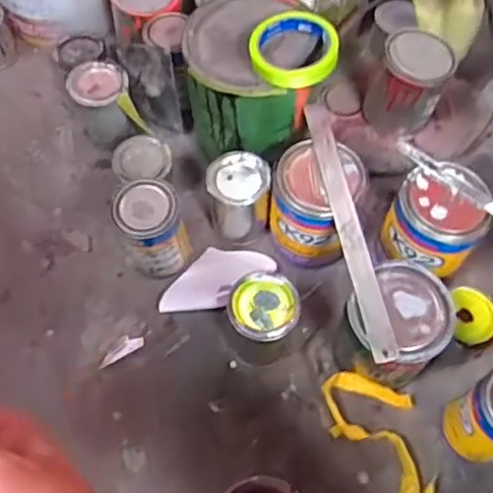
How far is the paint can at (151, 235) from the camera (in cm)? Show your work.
Opposite edges: (138, 180), (168, 277)
Actual span: about 11.9 cm
Apparent span = sqrt((168 - 138)^2 + (277 - 180)^2) = 102 px
Focal length: about 610 px
Distance = focal length * actual span / apparent span = 610 * 11.9 / 102 = 71.2 cm
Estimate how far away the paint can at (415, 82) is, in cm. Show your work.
Opposite edges: (426, 31), (385, 134)
Actual span: about 15.3 cm
Apparent span = sqrt((426 - 385)^2 + (134 - 31)^2) = 111 px
Distance = focal length * actual span / apparent span = 610 * 15.3 / 111 = 84.1 cm
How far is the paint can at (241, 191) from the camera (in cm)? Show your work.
Opposite edges: (237, 151), (237, 242)
Actual span: about 11.4 cm
Apparent span = 242 - 151 = 91 px
Distance = focal length * actual span / apparent span = 610 * 11.4 / 91 = 76.4 cm
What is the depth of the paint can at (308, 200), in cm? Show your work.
Opposite edges: (308, 139), (308, 266)
Actual span: about 15.3 cm
Apparent span = 266 - 139 = 127 px
Distance = focal length * actual span / apparent span = 610 * 15.3 / 127 = 73.5 cm
